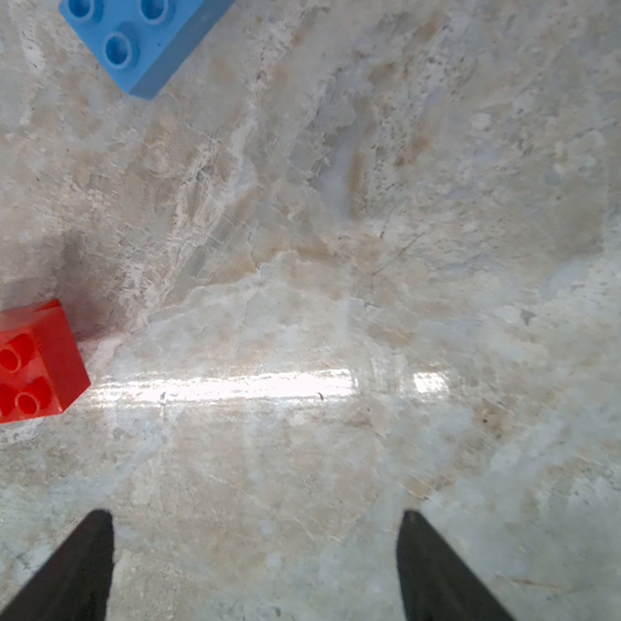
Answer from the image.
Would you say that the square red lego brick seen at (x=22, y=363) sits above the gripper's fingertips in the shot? yes
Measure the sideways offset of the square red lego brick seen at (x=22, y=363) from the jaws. left: 8.1 cm
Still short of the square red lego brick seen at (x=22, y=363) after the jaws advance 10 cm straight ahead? no
